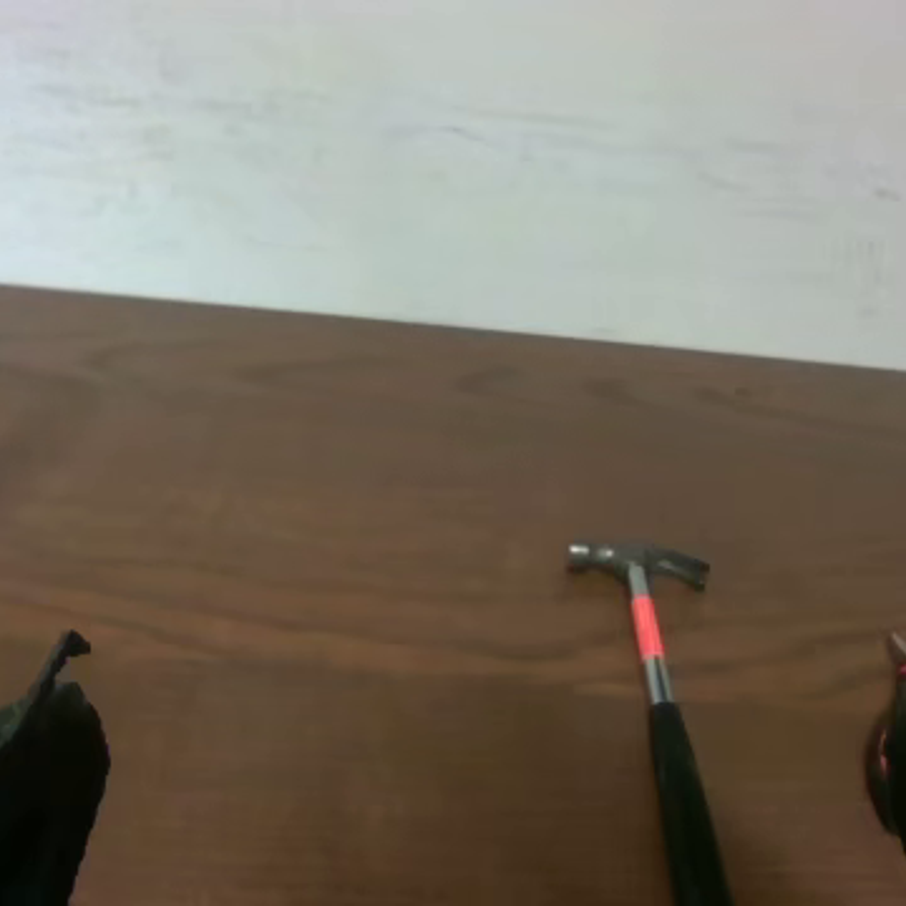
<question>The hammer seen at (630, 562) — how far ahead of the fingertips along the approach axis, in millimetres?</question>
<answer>254 millimetres</answer>
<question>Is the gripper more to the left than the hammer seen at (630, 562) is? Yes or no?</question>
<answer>Yes</answer>
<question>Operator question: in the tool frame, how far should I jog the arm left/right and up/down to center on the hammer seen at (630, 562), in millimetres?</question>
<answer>Right 66 millimetres, down 135 millimetres</answer>
